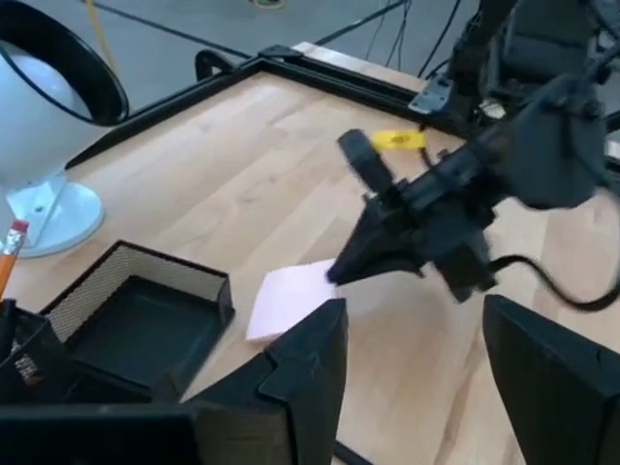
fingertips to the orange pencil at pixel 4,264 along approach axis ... 111 mm
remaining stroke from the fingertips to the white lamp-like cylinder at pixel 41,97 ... 210 mm
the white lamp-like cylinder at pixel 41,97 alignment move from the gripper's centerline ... 245 mm left / 48 mm up
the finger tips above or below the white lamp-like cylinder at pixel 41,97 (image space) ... Below
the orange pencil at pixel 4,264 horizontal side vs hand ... Left
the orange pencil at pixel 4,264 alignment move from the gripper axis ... 214 mm left / 36 mm down
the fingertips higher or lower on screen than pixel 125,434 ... Higher
